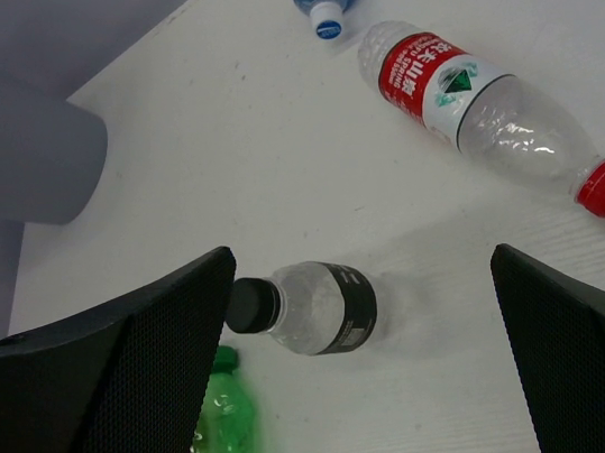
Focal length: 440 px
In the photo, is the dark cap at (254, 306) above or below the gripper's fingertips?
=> Below
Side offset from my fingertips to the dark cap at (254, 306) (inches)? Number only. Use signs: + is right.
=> -2.4
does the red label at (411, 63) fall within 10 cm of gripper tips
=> No
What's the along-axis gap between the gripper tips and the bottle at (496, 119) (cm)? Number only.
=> 13.4
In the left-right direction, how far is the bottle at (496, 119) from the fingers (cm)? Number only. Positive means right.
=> 8.4
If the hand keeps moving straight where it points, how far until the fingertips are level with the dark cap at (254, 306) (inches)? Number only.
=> 1.0
